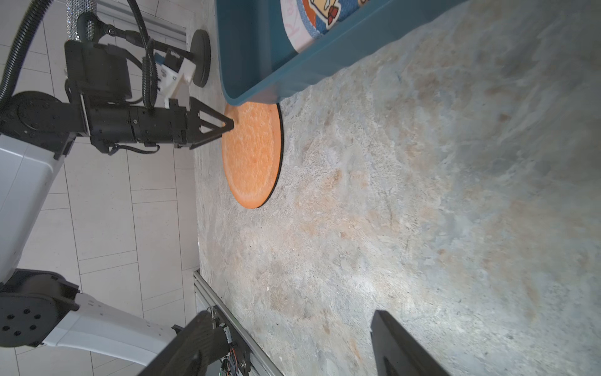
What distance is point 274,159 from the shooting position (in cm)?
32.7

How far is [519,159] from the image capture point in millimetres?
131

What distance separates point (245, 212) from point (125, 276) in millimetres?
543

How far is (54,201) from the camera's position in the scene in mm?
558

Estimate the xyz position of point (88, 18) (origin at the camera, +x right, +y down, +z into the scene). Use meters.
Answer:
(-0.370, -0.305, 0.383)

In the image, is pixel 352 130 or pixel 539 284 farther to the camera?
pixel 352 130

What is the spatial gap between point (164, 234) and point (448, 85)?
0.817 m

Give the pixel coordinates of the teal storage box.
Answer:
(309, 75)

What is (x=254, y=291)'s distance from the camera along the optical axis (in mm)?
426

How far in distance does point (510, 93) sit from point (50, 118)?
0.483 meters

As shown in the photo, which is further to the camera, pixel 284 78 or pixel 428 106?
pixel 284 78

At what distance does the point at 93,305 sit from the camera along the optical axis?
0.367 metres

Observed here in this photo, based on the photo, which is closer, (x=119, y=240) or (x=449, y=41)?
(x=449, y=41)

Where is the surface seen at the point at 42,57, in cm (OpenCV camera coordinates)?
(-61.0, -32.3, 51.5)

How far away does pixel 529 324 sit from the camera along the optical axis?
13.4cm

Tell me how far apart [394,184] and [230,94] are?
241 mm

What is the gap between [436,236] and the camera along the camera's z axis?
17.0cm

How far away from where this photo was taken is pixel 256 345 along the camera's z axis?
1.443 feet
